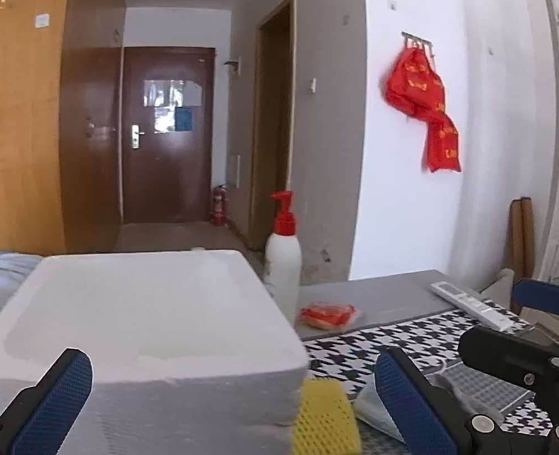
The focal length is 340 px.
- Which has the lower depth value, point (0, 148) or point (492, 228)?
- point (0, 148)
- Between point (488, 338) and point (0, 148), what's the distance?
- ~152.3 cm
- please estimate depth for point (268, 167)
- ~290.3 cm
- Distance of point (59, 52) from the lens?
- ~100.2 cm
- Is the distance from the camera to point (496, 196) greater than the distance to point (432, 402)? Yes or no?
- yes
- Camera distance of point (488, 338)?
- ~12.0 cm
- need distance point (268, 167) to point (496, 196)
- ~183.2 cm
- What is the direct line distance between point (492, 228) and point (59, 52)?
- ~254.1 cm
